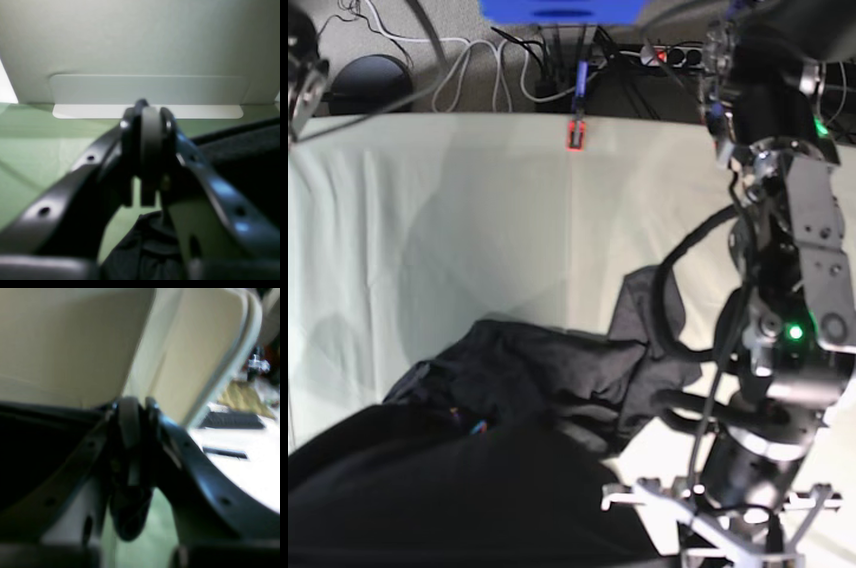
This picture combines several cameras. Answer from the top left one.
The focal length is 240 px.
Quick one: depth of the spot at (191, 118)? Answer: 64.6 centimetres
Quick one: depth of the spot at (165, 63)? Answer: 57.9 centimetres
Quick one: depth of the spot at (200, 183)? Answer: 7.3 centimetres
Quick one: depth of the spot at (112, 72)? Answer: 59.5 centimetres
Quick one: depth of the spot at (253, 216)? Answer: 6.1 centimetres
Quick one: depth of the spot at (128, 243)? Answer: 41.9 centimetres
Along the viewing direction, how far away is the spot at (6, 115)? Answer: 64.7 centimetres
Distance between the spot at (200, 183) and the spot at (6, 115) please Answer: 69.5 centimetres
